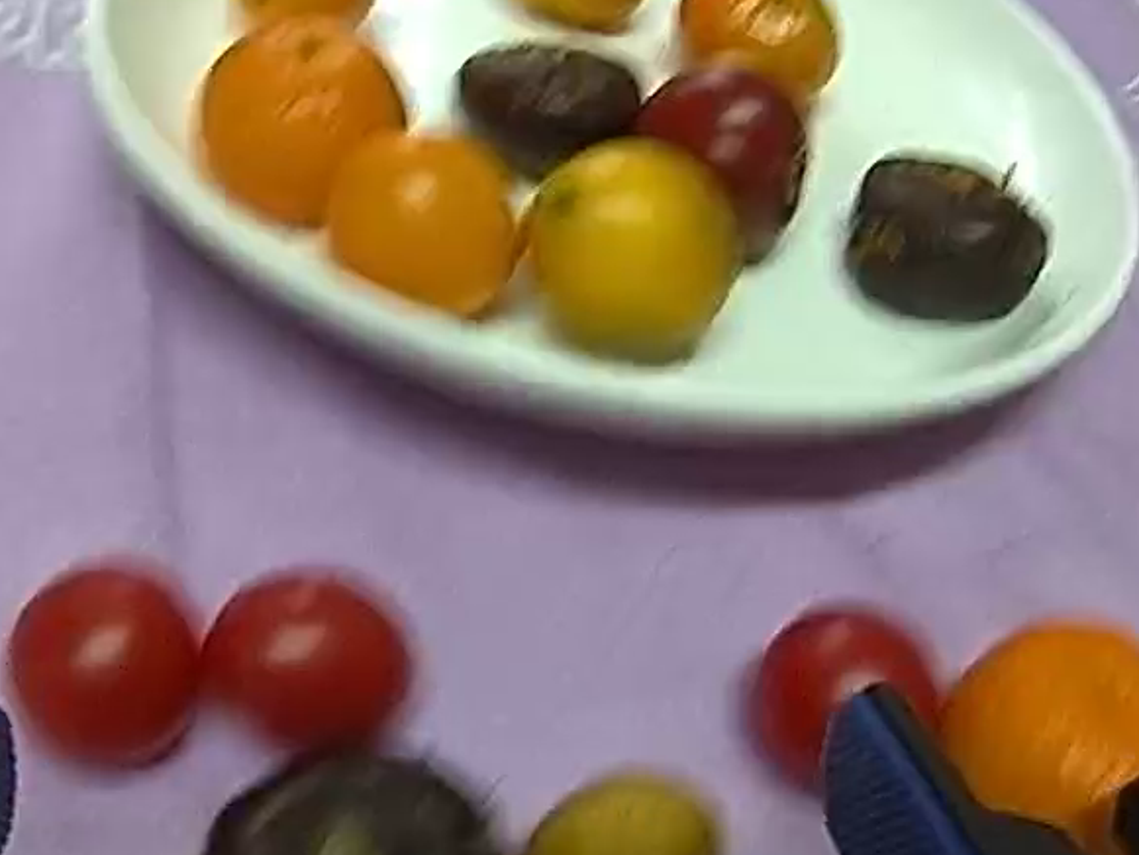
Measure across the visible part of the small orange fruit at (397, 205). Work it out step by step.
Actual span ≈ 3.5 cm
Endpoints: (332, 184), (517, 243)
Span in the image = √((517 − 332)² + (243 − 184)²) = 194 px
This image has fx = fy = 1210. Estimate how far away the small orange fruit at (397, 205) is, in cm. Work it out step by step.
Distance from the camera = focal length × actual span / span in the image = 1210 × 3.5 / 194 = 21.8 cm
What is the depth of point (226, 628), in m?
0.167
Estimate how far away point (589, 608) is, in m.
0.199
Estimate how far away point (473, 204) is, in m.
0.212
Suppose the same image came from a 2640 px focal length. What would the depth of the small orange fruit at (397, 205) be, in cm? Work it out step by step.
Distance from the camera = focal length × actual span / span in the image = 2640 × 3.5 / 194 = 47.6 cm
